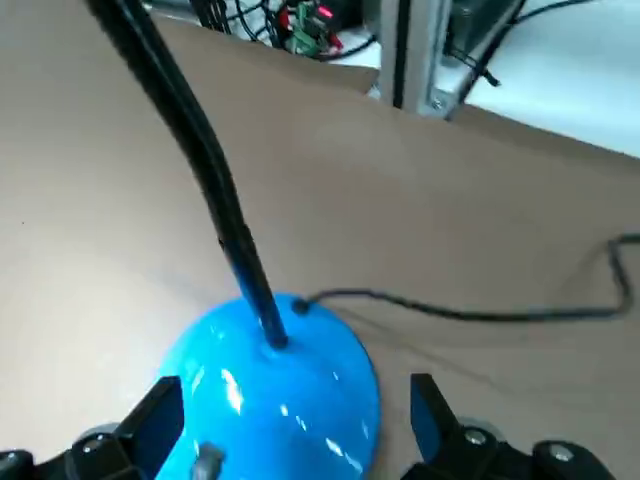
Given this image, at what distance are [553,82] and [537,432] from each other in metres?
0.320

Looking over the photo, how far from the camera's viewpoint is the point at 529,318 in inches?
9.83

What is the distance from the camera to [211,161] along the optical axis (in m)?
0.112

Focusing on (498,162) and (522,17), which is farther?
(522,17)

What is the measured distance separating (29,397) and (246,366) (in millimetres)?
157

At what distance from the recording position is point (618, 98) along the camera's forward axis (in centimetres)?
34.9

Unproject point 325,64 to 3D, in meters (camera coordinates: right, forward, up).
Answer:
(0.004, 0.405, 0.186)

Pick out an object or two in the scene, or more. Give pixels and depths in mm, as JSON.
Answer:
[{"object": "disc", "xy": [275, 388], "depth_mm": 220}]

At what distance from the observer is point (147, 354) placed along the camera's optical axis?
0.866 feet

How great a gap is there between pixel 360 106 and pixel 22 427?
358 millimetres

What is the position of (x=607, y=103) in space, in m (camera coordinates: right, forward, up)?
(0.259, 0.348, 0.125)

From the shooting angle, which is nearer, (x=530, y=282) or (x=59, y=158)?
(x=530, y=282)

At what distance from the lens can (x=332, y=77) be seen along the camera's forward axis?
1.288 feet

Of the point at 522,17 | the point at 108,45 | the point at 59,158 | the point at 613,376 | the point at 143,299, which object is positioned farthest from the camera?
the point at 108,45

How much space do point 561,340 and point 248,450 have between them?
0.653 feet

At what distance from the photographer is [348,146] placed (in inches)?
13.48

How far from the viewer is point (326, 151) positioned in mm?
343

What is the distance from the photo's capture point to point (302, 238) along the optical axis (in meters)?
0.299
